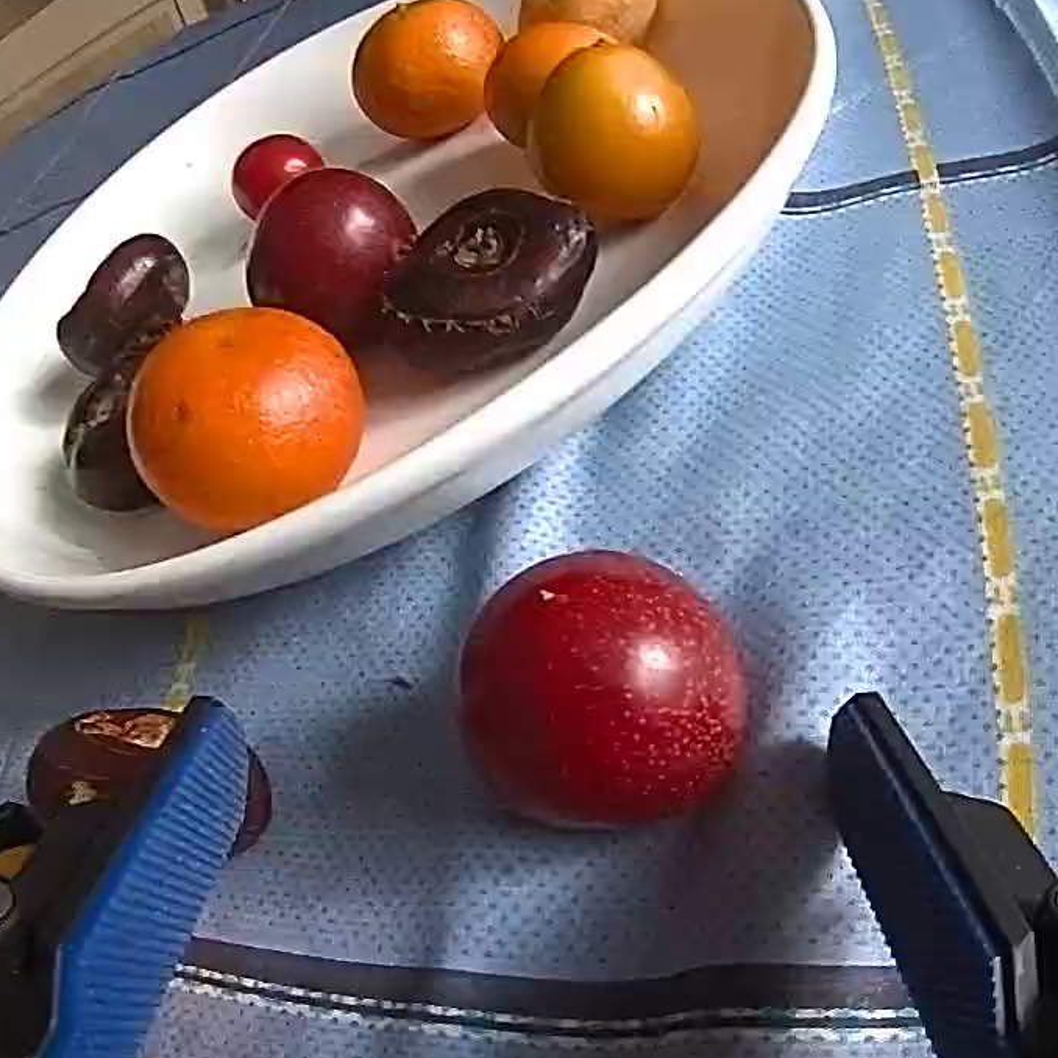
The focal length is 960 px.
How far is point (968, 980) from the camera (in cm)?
6.9
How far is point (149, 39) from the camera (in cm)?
110.7
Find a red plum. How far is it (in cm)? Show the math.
Position in the image: (606, 685)
Edge pixels: (459, 696), (748, 683)
Span in pixels = sqrt((748 - 459)^2 + (696 - 683)^2) = 289 px
Actual span ≈ 3.7 cm
Distance = focal length * actual span / span in pixels = 960 * 3.7 / 289 = 12.3 cm
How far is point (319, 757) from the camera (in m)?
0.16
